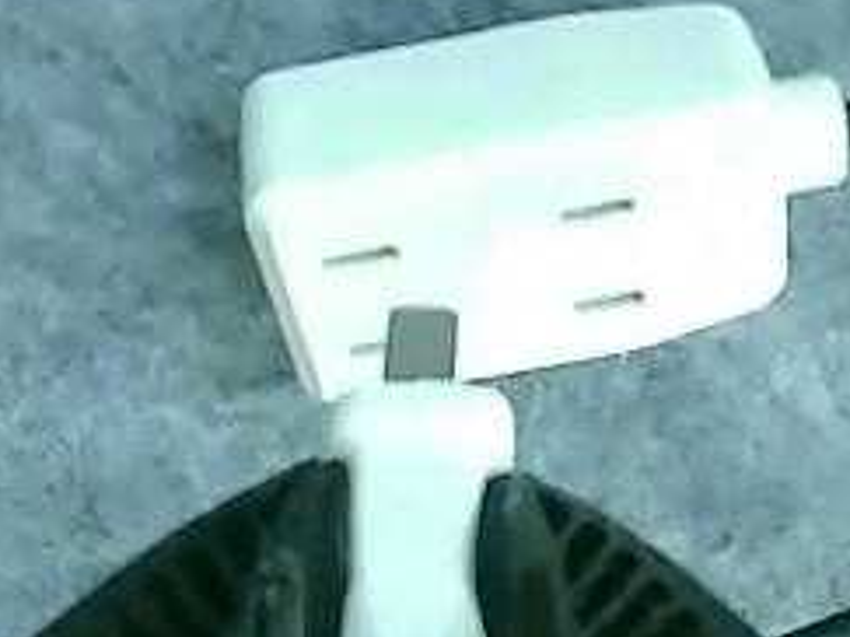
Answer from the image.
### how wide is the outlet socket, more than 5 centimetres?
No.

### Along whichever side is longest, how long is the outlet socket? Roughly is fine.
6 centimetres.

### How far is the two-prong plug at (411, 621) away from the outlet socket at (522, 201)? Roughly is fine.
4 centimetres.

